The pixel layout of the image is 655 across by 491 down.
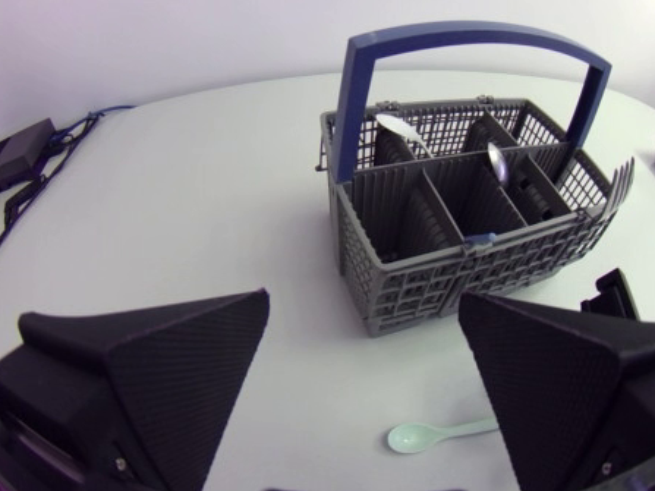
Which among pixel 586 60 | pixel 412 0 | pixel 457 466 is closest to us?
pixel 586 60

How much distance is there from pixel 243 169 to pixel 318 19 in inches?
11.57

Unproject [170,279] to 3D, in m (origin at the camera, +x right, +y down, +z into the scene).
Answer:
(-0.157, 0.036, 0.305)

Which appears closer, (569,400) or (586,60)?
(569,400)

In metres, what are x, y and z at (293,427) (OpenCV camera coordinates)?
(-0.029, 0.139, 0.226)

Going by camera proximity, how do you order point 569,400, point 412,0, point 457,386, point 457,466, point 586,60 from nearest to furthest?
point 569,400, point 586,60, point 457,466, point 457,386, point 412,0

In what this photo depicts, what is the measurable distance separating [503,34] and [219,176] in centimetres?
34.0

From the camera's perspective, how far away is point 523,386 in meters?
0.065

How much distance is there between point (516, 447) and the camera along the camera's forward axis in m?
0.064

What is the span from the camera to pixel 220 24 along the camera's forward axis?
43.5 centimetres

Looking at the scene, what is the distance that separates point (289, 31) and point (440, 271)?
0.480 m

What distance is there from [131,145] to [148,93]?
0.146 m

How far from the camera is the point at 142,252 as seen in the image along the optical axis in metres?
0.324

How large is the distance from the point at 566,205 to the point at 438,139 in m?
0.138

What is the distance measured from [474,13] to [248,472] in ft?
2.358

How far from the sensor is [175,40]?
0.440 metres

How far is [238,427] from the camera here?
8.91 inches

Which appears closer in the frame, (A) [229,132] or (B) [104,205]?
(B) [104,205]

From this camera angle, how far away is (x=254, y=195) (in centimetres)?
36.4

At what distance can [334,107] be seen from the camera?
0.464m

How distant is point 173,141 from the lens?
43.6 centimetres

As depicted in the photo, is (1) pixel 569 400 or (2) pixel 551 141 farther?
(2) pixel 551 141

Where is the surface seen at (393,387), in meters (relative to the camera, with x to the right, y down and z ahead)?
(0.049, 0.113, 0.241)
